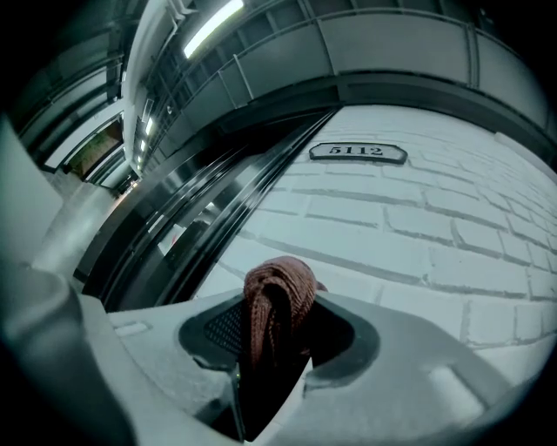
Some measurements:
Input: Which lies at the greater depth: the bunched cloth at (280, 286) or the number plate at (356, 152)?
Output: the number plate
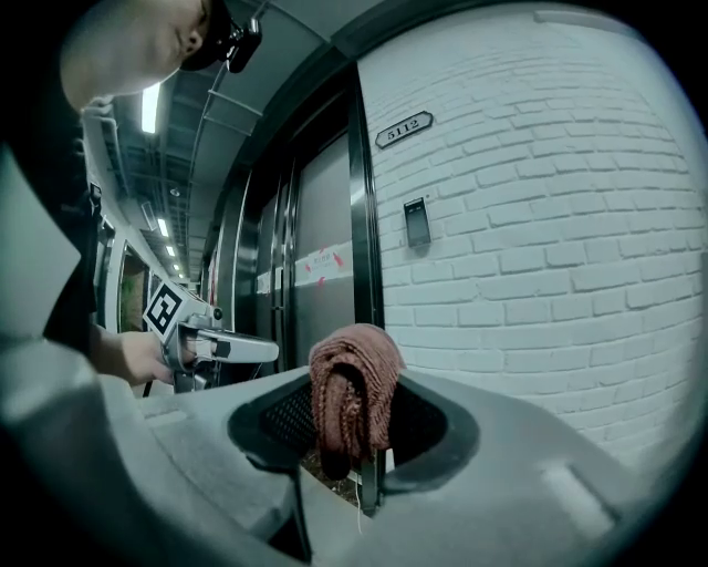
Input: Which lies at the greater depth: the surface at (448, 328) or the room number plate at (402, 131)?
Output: the room number plate at (402, 131)
